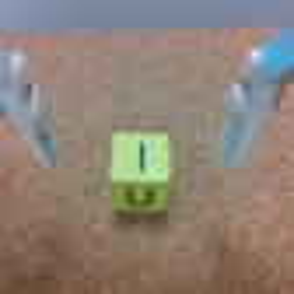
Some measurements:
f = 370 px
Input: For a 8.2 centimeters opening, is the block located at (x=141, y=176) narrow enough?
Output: Yes
